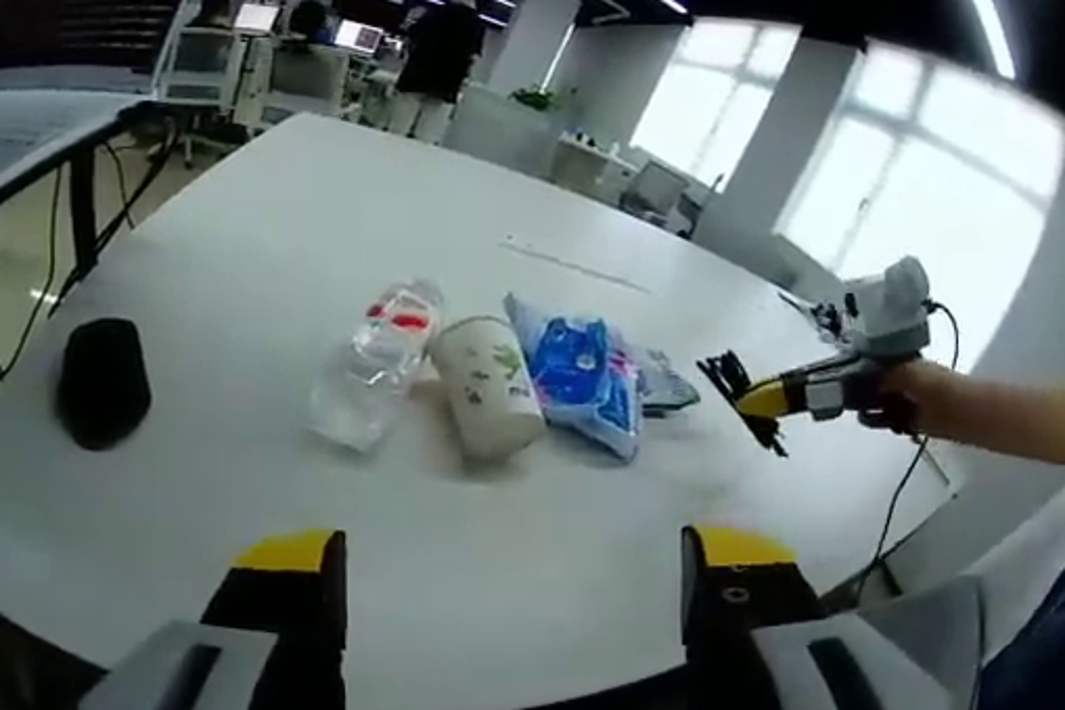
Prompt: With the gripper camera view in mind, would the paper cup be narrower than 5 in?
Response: yes

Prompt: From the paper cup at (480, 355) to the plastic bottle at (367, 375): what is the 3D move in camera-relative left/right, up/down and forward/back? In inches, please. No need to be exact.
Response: left 3 in; down 1 in; back 1 in

